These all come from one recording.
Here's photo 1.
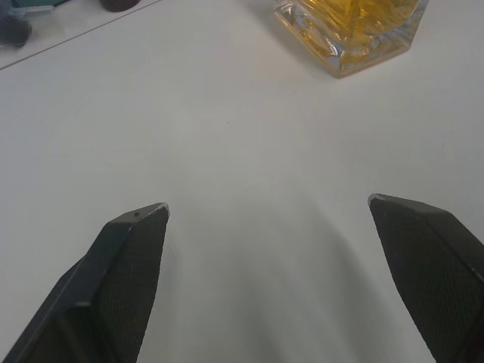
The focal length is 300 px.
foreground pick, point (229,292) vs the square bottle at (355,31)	point (229,292)
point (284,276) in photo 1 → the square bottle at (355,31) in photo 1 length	140mm
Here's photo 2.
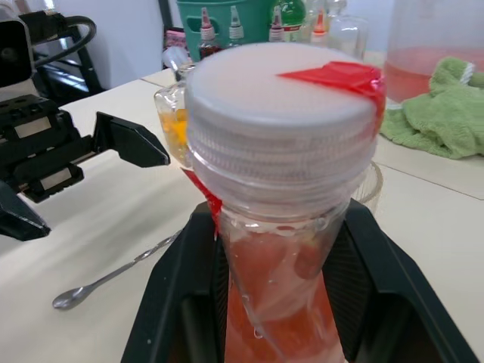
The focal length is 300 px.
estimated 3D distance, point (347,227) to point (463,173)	334mm
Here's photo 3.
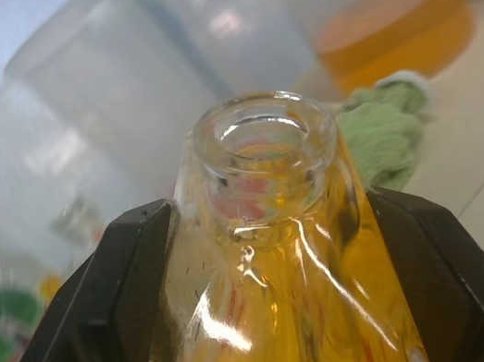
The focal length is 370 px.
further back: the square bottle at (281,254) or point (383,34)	point (383,34)
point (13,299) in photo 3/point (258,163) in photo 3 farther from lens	point (13,299) in photo 3
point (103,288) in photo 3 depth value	63mm
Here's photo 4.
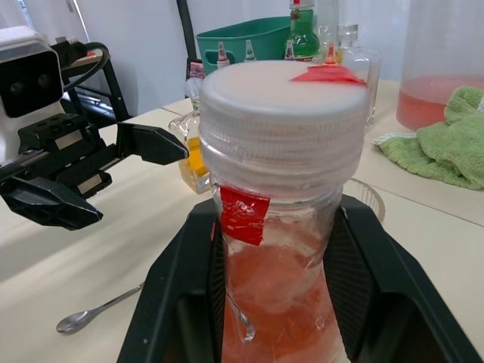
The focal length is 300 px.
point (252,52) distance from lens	474mm
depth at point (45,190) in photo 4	156mm
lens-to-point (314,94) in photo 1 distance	181mm
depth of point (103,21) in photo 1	259mm
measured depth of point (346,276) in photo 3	80mm
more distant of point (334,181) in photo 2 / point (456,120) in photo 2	point (456,120) in photo 2
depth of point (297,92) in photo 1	183mm
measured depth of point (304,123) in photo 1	169mm
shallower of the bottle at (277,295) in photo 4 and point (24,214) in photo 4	the bottle at (277,295) in photo 4
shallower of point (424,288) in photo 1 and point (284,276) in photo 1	point (424,288) in photo 1
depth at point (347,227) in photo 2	66mm
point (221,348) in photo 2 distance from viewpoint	65mm
